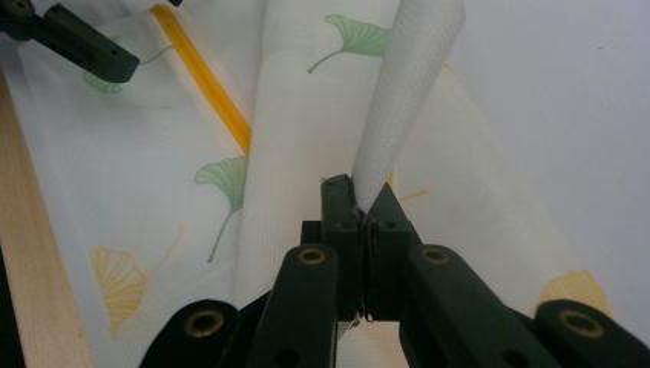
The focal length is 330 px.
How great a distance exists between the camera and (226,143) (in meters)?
0.190

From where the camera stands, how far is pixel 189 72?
218 millimetres

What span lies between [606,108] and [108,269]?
302 mm

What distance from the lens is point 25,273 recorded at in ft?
0.505

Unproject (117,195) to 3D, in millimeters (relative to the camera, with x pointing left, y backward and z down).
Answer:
(107, -172, 6)

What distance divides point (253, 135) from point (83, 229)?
95mm

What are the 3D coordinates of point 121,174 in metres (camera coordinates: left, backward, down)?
(0.109, -0.178, -0.005)

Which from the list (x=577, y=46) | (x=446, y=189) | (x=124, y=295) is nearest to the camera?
(x=124, y=295)

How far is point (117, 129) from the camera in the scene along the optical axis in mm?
193

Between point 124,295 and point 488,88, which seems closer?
point 124,295

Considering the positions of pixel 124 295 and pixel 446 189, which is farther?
pixel 446 189

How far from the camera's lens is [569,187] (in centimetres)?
18.1

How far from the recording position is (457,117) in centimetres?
20.2

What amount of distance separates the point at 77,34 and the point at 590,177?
272mm

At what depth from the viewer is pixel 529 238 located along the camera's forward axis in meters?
0.163

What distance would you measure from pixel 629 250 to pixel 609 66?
0.476 ft

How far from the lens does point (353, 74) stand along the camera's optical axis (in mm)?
211

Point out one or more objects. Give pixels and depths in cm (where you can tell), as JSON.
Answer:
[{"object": "zipper", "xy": [203, 82], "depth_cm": 21.4}, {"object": "fabric", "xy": [407, 98]}]
